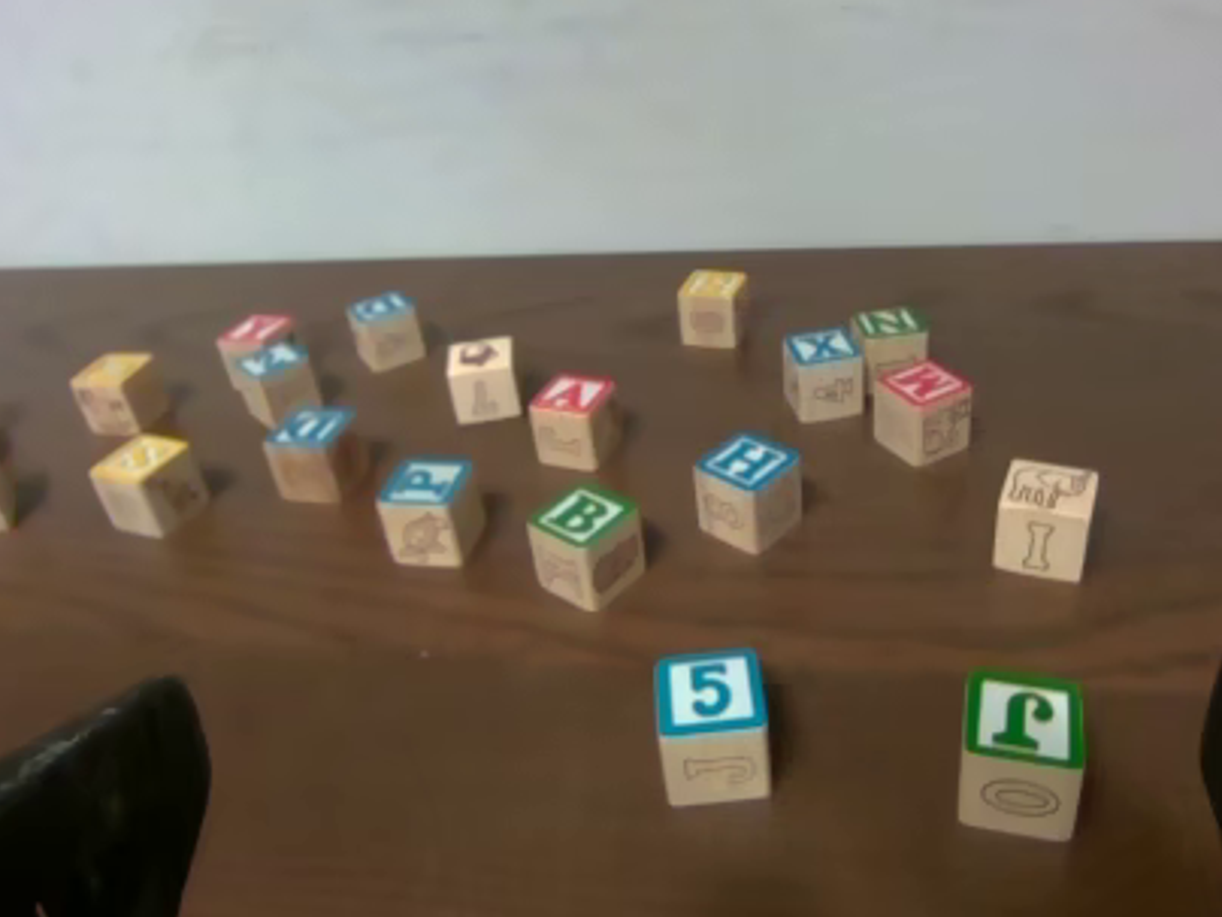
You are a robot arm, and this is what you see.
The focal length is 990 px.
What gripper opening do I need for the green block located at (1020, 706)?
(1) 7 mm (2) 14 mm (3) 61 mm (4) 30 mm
(4)
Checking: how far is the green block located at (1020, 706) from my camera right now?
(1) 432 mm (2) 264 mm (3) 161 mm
(2)
